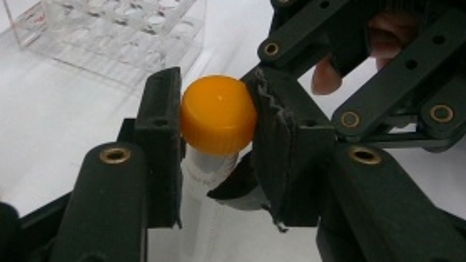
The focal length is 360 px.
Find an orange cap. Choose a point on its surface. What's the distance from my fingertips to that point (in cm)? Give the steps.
Where the fingertips would meet: at (217, 108), depth ≈ 11.2 cm
Orange cap: at (219, 115), depth ≈ 10.1 cm
Ahead = object depth - fingertip depth = 10.1 - 11.2 = -1.1 cm
Right of the fingertips ≈ 0.0 cm
Down from the fingertips ≈ 0.1 cm
Distance = sqrt(ahead^2 + right^2 + down^2) = sqrt((-1.1)^2 + 0.0^2 + 0.1^2) = 1.1 cm
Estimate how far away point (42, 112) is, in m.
0.287
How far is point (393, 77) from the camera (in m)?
0.109
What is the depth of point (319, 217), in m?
0.078
